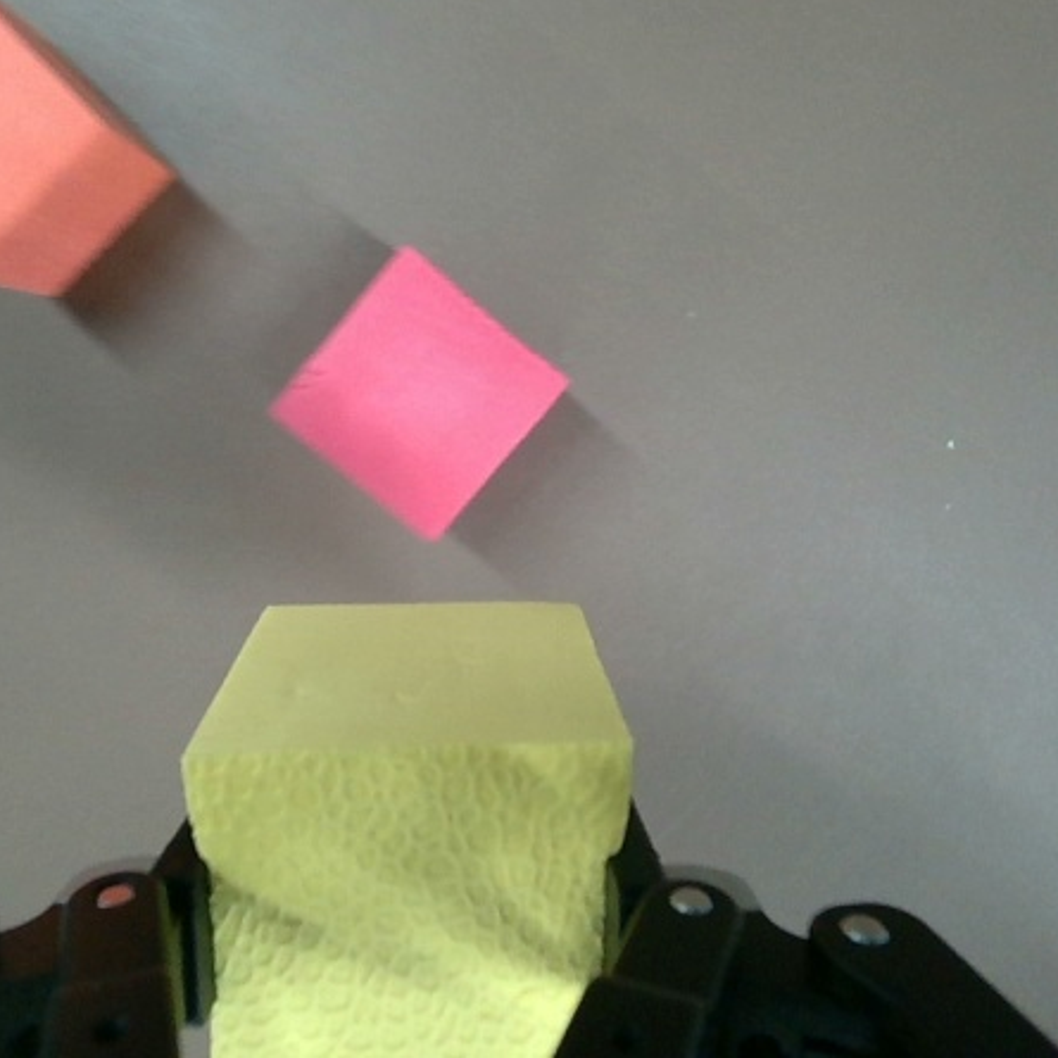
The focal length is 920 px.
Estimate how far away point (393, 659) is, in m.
0.145
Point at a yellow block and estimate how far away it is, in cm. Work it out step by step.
Pixel: (405, 771)
Edges: (196, 830), (621, 830)
Size in the image = 621 - 196 = 425 px
True size: about 5.7 cm
Depth = focal length * true size / size in the image = 920 * 5.7 / 425 = 12.3 cm
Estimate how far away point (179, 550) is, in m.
0.329
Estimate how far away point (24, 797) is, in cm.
34.3
